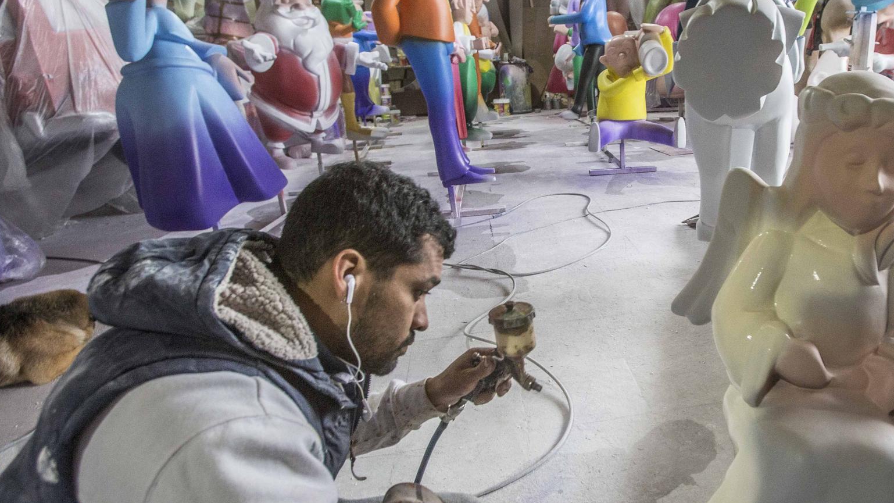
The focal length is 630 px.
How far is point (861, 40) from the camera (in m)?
2.764
